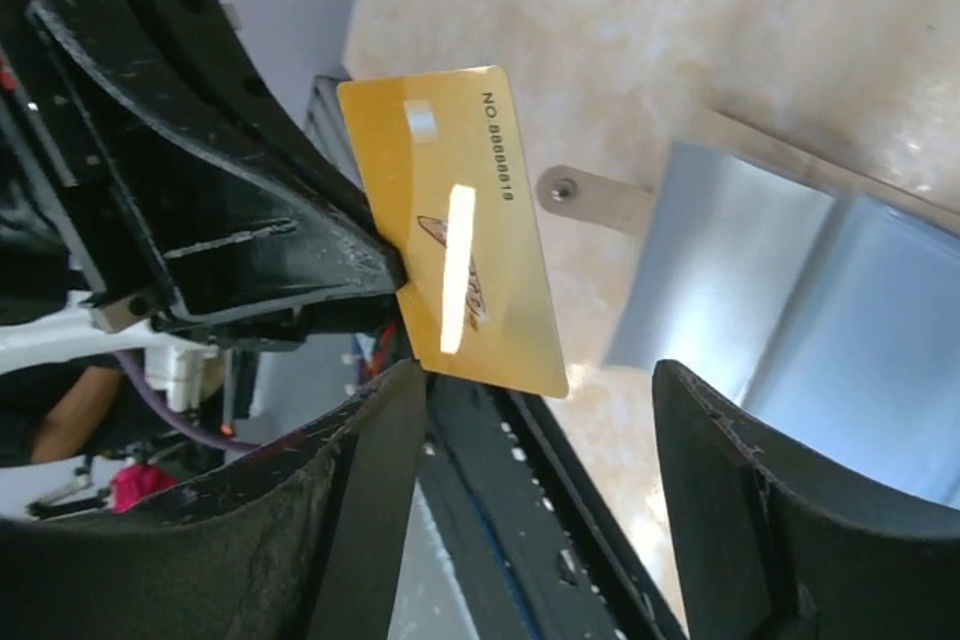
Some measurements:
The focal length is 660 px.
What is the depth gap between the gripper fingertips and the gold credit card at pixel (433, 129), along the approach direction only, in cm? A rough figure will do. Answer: 5cm more.
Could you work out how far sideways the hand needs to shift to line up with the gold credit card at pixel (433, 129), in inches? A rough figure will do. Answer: From here, 1in left.
